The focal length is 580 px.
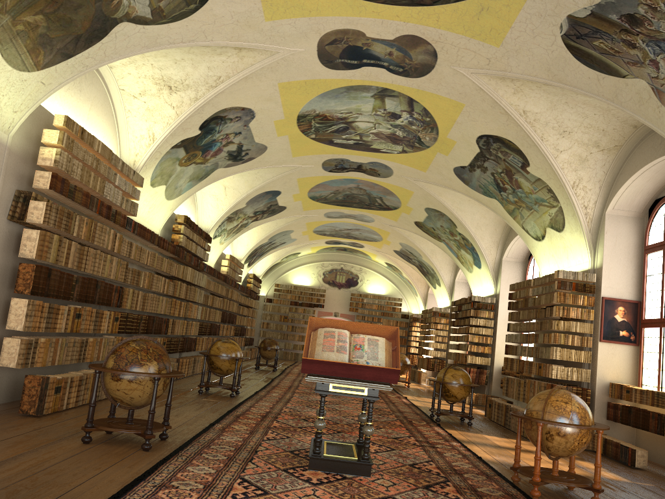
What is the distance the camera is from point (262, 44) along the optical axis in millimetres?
11140

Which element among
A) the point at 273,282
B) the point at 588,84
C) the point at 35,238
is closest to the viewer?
the point at 35,238

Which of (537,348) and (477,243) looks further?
(477,243)

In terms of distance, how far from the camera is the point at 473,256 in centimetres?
2217

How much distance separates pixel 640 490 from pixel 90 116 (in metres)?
11.8

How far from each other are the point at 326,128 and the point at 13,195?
8741 mm

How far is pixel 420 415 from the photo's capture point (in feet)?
48.5

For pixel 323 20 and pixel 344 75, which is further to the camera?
pixel 344 75

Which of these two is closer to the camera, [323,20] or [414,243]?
[323,20]

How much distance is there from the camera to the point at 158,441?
810cm

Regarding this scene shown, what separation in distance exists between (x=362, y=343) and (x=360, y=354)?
0.21 metres

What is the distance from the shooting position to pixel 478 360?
20.4m

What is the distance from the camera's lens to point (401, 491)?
6.80m

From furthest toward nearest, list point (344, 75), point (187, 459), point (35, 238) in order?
point (344, 75) → point (35, 238) → point (187, 459)

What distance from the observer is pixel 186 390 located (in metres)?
14.5

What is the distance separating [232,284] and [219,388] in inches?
427

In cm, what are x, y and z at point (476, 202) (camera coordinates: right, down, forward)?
(488, -199, 1952)

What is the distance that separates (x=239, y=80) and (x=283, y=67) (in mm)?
987

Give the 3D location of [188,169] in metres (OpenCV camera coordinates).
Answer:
(-3.89, -2.47, 15.49)

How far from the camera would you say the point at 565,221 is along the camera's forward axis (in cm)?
1400

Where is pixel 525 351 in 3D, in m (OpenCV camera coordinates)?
(4.92, 2.31, 14.67)

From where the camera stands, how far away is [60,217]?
954cm

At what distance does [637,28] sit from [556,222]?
6772 mm
